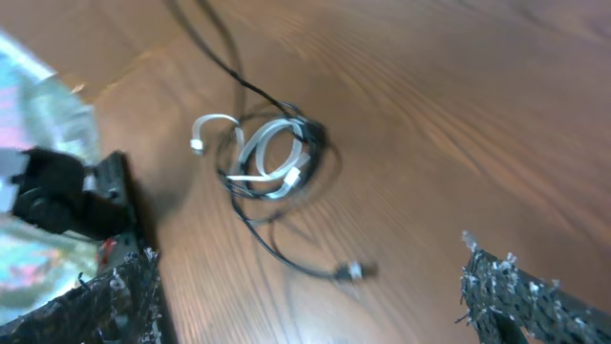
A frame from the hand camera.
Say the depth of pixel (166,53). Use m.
0.830 metres

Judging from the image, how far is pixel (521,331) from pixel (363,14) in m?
0.588 metres

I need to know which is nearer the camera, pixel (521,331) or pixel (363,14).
Pixel (521,331)

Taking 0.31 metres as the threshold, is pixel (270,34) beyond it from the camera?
Yes

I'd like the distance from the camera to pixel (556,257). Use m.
0.262 metres

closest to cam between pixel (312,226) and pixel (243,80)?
Pixel (312,226)

